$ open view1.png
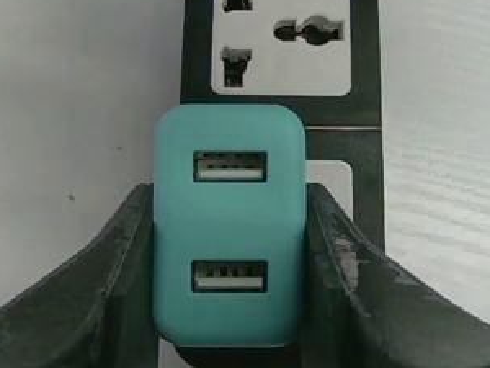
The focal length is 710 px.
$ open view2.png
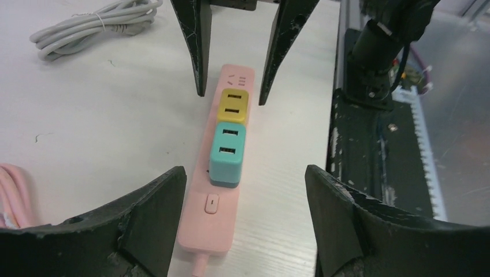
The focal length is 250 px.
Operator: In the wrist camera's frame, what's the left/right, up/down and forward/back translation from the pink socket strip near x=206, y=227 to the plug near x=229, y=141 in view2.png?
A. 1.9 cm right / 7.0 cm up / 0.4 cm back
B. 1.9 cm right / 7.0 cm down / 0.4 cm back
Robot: A. 1.9 cm right / 7.0 cm up / 0.4 cm back
